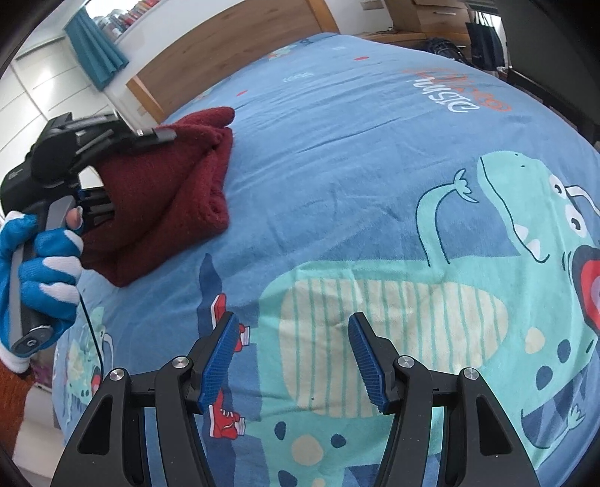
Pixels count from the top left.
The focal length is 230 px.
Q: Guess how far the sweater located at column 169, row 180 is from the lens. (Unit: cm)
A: 20.2 centimetres or so.
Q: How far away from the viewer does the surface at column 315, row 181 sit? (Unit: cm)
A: Estimated at 19.3 centimetres.
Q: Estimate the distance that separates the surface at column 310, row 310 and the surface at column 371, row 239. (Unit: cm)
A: The distance is about 5.8 centimetres.
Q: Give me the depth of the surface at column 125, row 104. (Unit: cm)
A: Approximately 124.4 centimetres.
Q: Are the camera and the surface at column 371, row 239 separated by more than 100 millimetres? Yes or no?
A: Yes
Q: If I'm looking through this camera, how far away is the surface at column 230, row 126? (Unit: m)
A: 0.393 metres or so.
